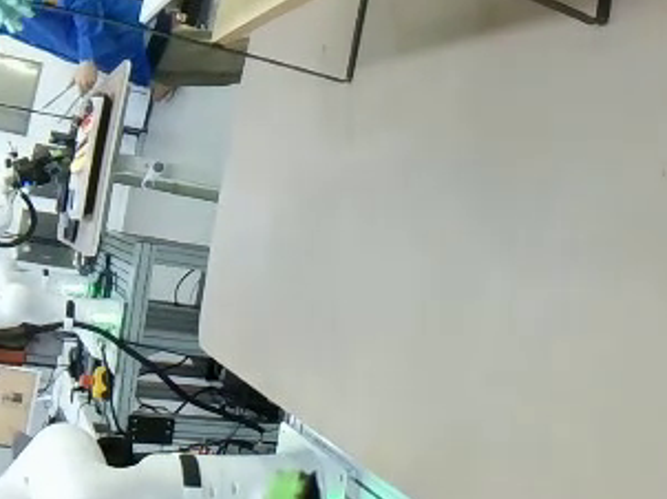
[INFO] farther of the point at (113,321) and the point at (524,352): point at (113,321)
[INFO] farther of the point at (663,316) and the point at (378,133): point at (378,133)
[INFO] the point at (663,316) ↔ the point at (531,356) distance (mm): 121
[INFO] direct distance the point at (544,383)–the point at (584,3) (mm): 263
[INFO] the point at (544,383) camera range (mm): 517
[INFO] depth to the point at (584,3) (mm): 519
